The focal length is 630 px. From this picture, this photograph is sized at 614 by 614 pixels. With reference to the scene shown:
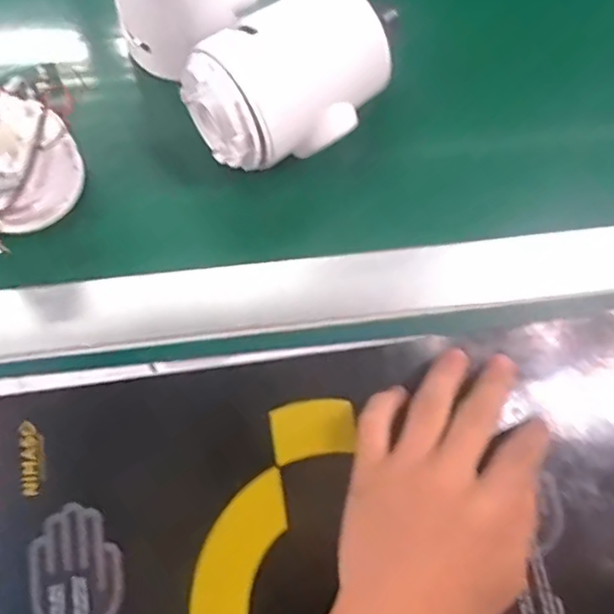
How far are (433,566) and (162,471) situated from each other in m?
0.334

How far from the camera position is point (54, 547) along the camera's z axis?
31.9 centimetres

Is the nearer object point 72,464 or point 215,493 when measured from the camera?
point 72,464

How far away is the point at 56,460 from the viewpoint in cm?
52.2

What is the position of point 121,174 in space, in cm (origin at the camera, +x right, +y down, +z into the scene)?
(-11.9, -8.5, 39.6)

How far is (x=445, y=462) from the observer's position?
31.5cm

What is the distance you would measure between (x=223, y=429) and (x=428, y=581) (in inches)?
12.81

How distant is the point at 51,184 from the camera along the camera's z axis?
348 millimetres

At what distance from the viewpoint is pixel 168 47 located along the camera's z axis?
375 mm

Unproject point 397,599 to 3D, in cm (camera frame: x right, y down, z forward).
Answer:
(4.0, 12.8, 28.9)

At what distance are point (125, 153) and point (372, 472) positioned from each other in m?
0.246

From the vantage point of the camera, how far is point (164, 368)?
34.9 centimetres

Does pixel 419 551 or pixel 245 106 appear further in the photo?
pixel 245 106

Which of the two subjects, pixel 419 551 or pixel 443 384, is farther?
pixel 443 384

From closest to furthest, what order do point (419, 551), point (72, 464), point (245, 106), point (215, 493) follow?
point (419, 551) → point (245, 106) → point (72, 464) → point (215, 493)

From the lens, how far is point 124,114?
1.307 ft

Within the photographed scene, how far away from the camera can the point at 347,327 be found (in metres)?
0.375

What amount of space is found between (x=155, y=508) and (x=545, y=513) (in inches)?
13.47

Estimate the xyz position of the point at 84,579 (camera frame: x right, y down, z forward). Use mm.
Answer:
(-111, 135, 318)

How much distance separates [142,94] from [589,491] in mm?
351

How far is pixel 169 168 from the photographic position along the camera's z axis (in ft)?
1.306

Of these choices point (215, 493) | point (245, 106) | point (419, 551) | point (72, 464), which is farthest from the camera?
point (215, 493)

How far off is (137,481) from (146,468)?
12 millimetres
